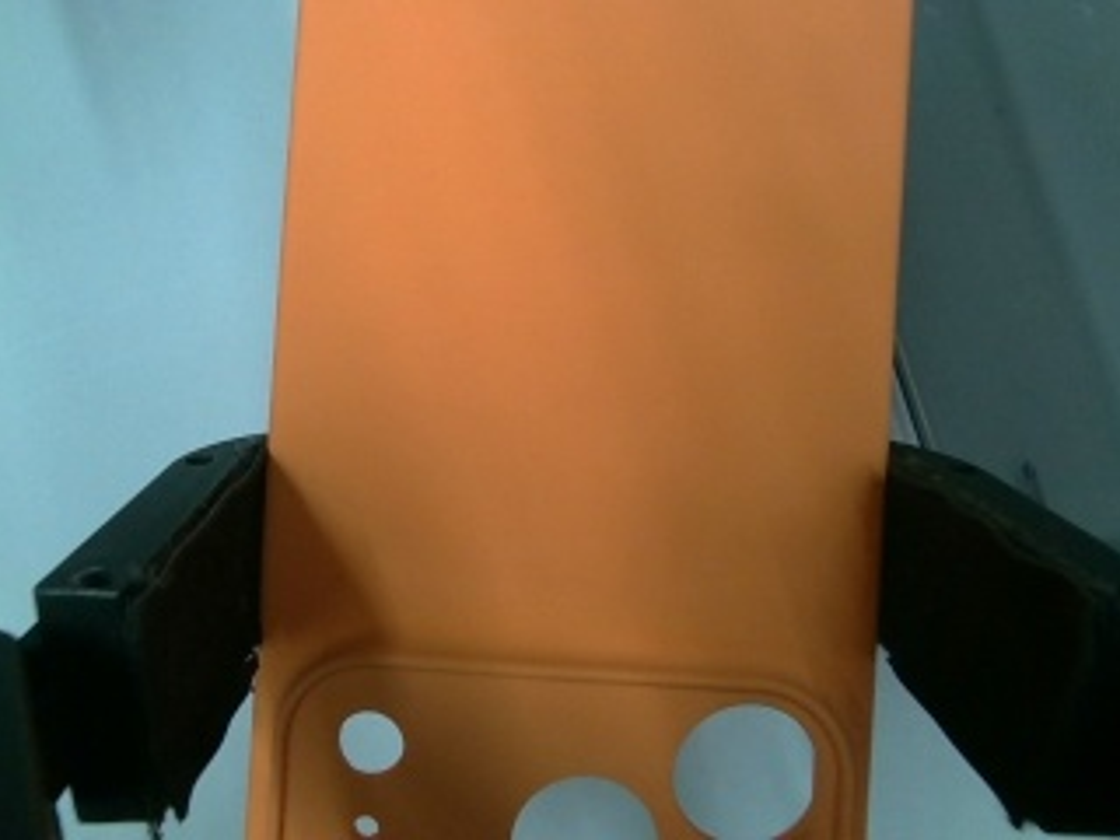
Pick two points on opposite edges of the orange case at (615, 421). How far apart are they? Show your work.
Real span ≈ 6.4 cm
Edge pixels: (276, 402), (884, 437)
Span in pixels = √((884 − 276)² + (437 − 402)²) = 609 px
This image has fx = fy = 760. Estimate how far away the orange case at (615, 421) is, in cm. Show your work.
Depth = focal length × real span / span in pixels = 760 × 6.4 / 609 = 8.0 cm
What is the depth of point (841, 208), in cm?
7.9
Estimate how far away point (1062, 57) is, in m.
0.156
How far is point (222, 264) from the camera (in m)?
0.161
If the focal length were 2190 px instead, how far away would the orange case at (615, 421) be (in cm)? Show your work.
Depth = focal length × real span / span in pixels = 2190 × 6.4 / 609 = 23.0 cm
